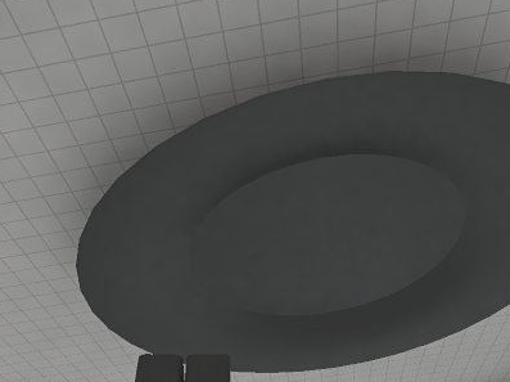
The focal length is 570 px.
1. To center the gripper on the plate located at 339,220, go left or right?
Aligning the TCP with the plate located at 339,220 requires a shift to the right.
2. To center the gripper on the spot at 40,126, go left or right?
Aligning the TCP with the spot at 40,126 requires a shift to the left.
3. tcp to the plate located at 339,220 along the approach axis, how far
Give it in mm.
For the fingertips to be even with the plate located at 339,220, the arm must advance 81 mm.
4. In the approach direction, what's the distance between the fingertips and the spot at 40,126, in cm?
Along the gripper's pointing direction, the spot at 40,126 lies ahead of the fingertips by 6.5 cm.
